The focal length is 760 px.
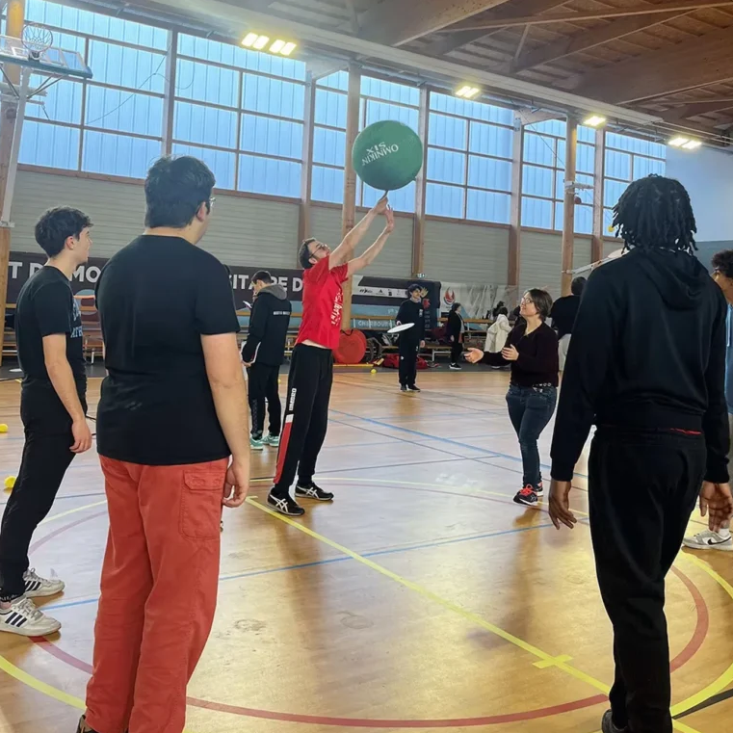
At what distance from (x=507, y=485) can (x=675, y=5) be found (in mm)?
10813

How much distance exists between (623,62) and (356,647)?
1736cm

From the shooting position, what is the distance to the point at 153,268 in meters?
1.88

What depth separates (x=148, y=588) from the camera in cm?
200

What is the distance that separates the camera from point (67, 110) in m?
15.5

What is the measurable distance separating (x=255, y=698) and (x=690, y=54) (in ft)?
54.1

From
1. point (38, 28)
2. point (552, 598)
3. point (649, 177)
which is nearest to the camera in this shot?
point (649, 177)

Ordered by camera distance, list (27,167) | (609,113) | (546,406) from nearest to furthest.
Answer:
(546,406) → (27,167) → (609,113)

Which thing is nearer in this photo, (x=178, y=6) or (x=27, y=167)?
(x=178, y=6)

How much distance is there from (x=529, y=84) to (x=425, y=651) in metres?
16.4

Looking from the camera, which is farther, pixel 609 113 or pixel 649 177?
pixel 609 113

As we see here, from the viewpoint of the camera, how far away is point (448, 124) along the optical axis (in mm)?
20294

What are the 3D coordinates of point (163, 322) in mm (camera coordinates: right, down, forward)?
(-496, -108, 1865)

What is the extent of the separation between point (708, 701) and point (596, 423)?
3.53ft

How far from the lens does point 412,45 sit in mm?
15739

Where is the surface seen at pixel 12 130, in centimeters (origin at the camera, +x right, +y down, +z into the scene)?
(-595, -396, 1284)

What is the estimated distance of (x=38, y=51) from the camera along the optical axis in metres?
9.99

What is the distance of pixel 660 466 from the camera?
192 centimetres

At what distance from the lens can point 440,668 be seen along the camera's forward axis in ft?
8.57

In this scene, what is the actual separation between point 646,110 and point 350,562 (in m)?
19.4

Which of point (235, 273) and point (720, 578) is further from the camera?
point (235, 273)

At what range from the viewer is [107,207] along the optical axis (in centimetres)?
1593

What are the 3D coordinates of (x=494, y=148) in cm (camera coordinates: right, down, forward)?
(354, -601, 2112)
